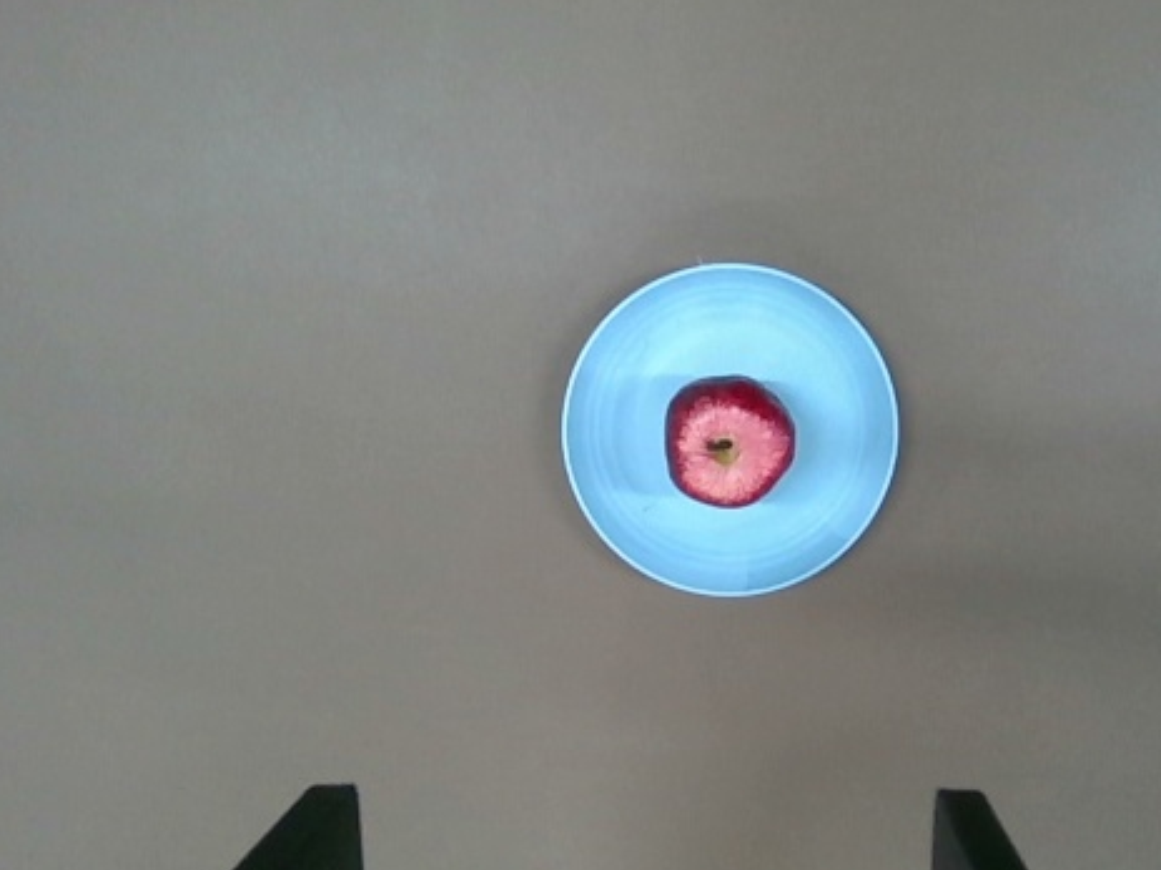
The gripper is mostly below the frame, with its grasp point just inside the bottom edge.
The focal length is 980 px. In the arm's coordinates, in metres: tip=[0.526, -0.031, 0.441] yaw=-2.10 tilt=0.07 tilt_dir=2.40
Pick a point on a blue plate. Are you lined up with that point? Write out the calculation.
Blue plate: at (718, 319)
Going straight down, the gripper lands at: (698, 490)
Gap right in the picture: about 0.013 m
Gap up in the picture: about 0.091 m
Picture right, in the arm's axes = (cos(yaw), sin(yaw)) = (cos(-2.10), sin(-2.10)) = (-0.505, -0.863)
Picture up, in the arm's axes = (-sin(yaw), cos(yaw)) = (0.863, -0.505)
Move = gap right * picture right + gap up * picture up = 0.013 * (-0.505, -0.863) + 0.091 * (0.863, -0.505) = (0.072, -0.057) m
New position = tip + move = (0.526, -0.031) + (0.072, -0.057) = (0.598, -0.088) m
Distance to move = sqrt(0.072^2 + (-0.057)^2) = 0.092 m
Lined up (within 0.02 m)? 0.092 >= 0.02, so no
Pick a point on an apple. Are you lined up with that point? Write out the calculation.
Apple: at (730, 429)
Going straight down, the gripper lands at: (698, 490)
Gap right in the picture: about 0.018 m
Gap up in the picture: about 0.033 m
Picture right, in the arm's axes = (cos(yaw), sin(yaw)) = (cos(-2.10), sin(-2.10)) = (-0.505, -0.863)
Picture up, in the arm's axes = (-sin(yaw), cos(yaw)) = (0.863, -0.505)
Move = gap right * picture right + gap up * picture up = 0.018 * (-0.505, -0.863) + 0.033 * (0.863, -0.505) = (0.019, -0.032) m
New position = tip + move = (0.526, -0.031) + (0.019, -0.032) = (0.545, -0.063) m
Distance to move = sqrt(0.019^2 + (-0.032)^2) = 0.037 m
Lined up (within 0.02 m)? 0.037 >= 0.02, so no
